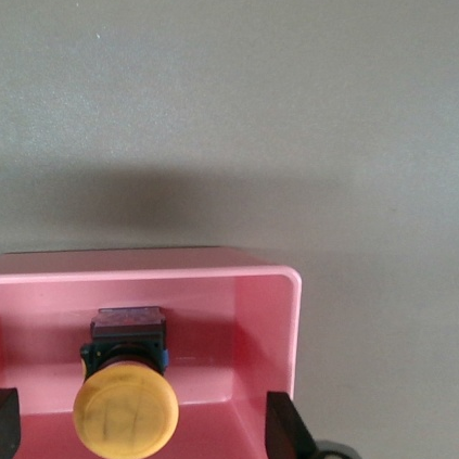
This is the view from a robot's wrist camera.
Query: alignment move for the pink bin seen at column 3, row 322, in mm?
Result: left 79; up 14
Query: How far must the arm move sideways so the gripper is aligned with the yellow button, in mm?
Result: left 6
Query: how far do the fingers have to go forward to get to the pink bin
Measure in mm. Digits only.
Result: 60
